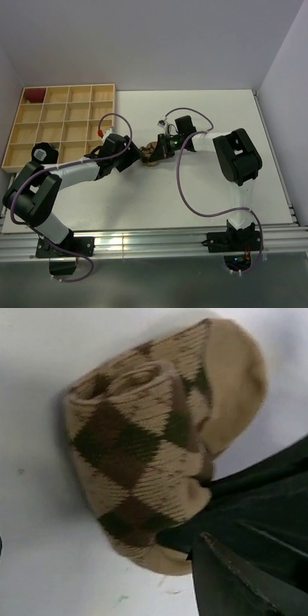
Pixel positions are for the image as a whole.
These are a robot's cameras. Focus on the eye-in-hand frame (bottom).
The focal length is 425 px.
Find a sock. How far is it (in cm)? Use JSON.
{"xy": [157, 459], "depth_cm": 16.1}
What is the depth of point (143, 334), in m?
0.200
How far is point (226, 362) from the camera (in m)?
0.208
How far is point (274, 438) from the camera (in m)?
0.294
